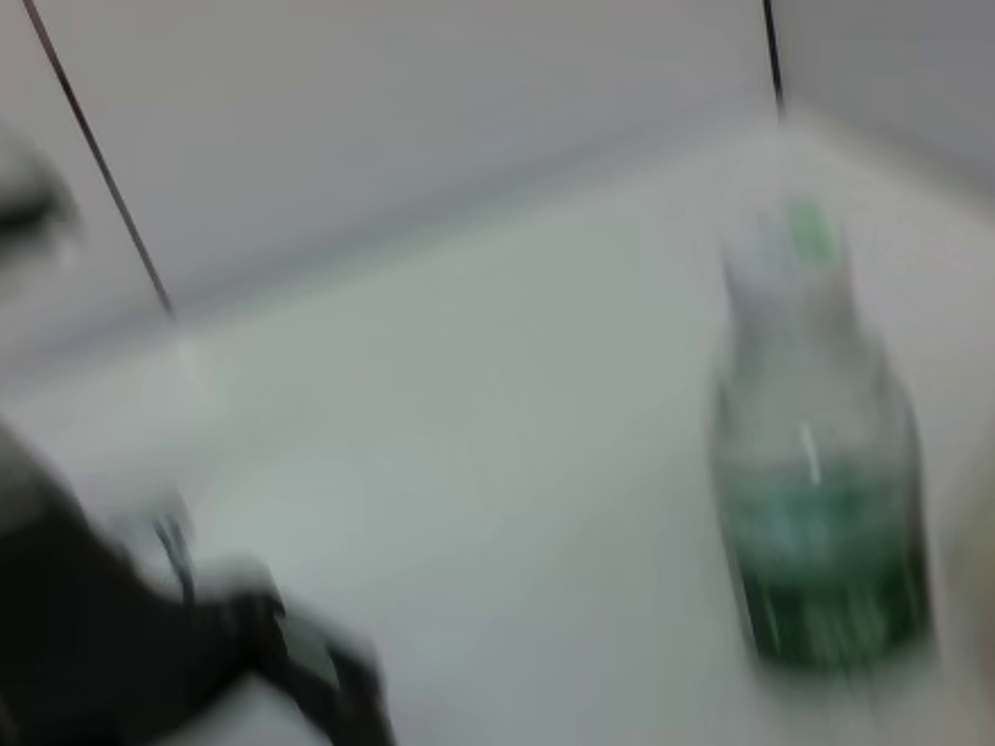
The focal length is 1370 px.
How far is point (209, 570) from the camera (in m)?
0.600
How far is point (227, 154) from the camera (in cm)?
78.2
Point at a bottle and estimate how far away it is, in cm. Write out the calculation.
Pixel: (812, 441)
Edge pixels: (710, 446), (915, 429)
Apparent size = √((915 − 710)² + (446 − 429)²) = 206 px
Physical size ≈ 5.6 cm
Distance from the camera = focal length × physical size ÷ apparent size = 1370 × 5.6 ÷ 206 = 37.2 cm
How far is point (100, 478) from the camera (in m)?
0.690
